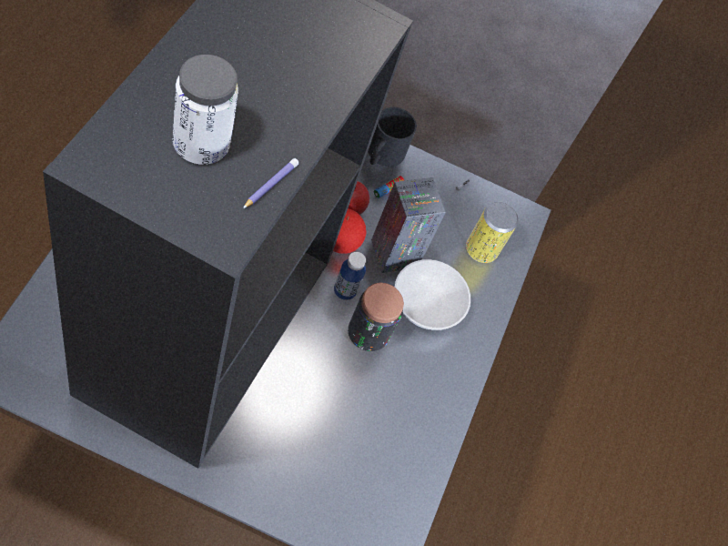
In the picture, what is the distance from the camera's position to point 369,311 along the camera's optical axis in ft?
5.599

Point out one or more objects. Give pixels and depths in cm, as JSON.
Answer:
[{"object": "box", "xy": [408, 224], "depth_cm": 175.2}, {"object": "can", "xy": [491, 232], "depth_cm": 186.1}]

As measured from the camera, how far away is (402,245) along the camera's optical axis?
1817 mm

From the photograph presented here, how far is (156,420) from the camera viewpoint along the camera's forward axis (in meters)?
1.566

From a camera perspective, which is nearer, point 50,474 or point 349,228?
point 349,228

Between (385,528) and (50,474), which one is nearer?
(385,528)

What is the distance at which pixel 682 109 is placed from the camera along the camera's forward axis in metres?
3.385

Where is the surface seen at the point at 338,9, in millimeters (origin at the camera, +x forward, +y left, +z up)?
(1319, 34, 341)

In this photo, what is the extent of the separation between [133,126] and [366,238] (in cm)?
81.2

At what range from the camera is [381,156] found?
1.994m

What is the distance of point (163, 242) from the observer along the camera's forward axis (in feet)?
3.645

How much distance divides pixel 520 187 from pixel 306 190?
1.079 meters

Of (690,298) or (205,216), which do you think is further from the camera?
(690,298)

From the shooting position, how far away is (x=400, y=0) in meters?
2.188

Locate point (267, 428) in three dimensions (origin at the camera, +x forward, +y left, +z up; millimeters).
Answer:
(1705, 161, -260)

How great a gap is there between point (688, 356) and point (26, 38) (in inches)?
83.78

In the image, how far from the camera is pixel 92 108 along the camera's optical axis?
9.559ft

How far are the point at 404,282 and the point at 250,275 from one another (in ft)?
1.552
